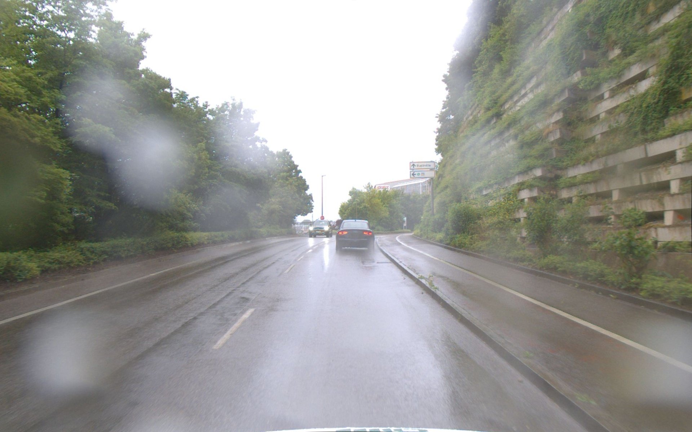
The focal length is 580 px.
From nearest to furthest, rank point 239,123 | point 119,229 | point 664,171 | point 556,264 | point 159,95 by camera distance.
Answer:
1. point 664,171
2. point 556,264
3. point 159,95
4. point 119,229
5. point 239,123

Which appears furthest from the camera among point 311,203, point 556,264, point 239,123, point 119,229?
point 311,203

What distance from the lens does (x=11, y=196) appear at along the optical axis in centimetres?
1224

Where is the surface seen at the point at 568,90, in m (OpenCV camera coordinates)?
(6.51, -3.50, 17.47)

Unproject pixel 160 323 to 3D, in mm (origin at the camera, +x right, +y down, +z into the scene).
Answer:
(-2688, 1497, 8195)

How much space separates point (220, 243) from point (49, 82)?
45.8 feet

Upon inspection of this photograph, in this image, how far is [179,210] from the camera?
27611 mm

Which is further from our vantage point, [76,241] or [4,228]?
[76,241]

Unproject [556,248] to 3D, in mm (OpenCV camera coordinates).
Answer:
(4960, 820, 14076)

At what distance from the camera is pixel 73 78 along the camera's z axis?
18708 mm

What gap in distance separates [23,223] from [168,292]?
4.41m

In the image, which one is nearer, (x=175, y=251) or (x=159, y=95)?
(x=159, y=95)

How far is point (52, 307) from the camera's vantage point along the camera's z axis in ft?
31.4

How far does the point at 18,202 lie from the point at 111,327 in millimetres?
6120

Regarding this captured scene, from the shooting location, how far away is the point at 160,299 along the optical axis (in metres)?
10.6

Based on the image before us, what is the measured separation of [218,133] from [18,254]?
68.9 feet

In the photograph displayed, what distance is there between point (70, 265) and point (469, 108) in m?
30.2

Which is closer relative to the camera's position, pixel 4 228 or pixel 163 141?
pixel 4 228

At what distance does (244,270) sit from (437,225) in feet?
58.6

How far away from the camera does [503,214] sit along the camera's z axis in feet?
65.7

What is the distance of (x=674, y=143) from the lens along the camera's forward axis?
38.7 ft

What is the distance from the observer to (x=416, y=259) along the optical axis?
18848mm

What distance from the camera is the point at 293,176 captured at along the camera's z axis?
6371cm
